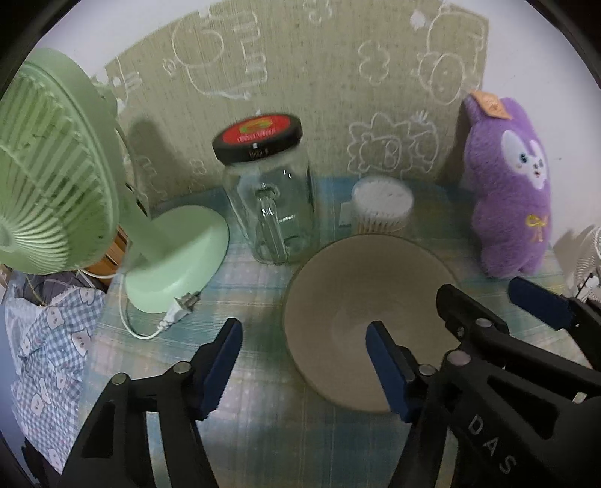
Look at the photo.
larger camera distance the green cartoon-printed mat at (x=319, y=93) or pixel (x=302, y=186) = green cartoon-printed mat at (x=319, y=93)
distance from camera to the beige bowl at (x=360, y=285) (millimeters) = 171
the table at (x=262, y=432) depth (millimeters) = 152
